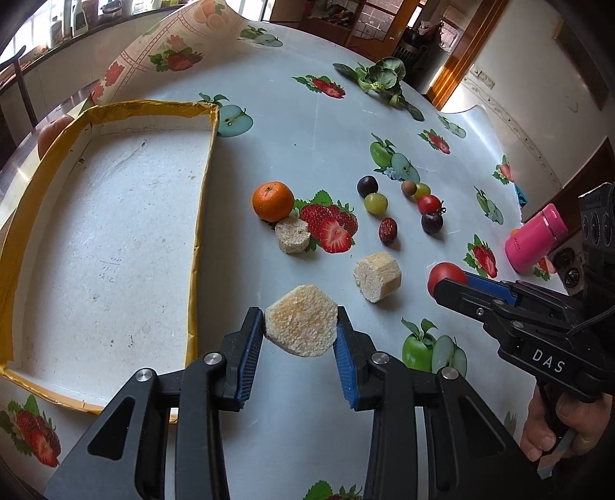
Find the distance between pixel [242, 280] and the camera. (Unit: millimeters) Around 178 millimeters
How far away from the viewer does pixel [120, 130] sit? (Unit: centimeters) Around 20.3 centimeters
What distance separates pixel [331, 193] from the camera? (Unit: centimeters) Around 24.8 centimeters
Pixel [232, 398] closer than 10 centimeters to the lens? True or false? True
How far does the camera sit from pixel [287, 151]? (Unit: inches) Around 10.2 inches
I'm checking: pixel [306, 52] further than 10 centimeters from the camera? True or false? True
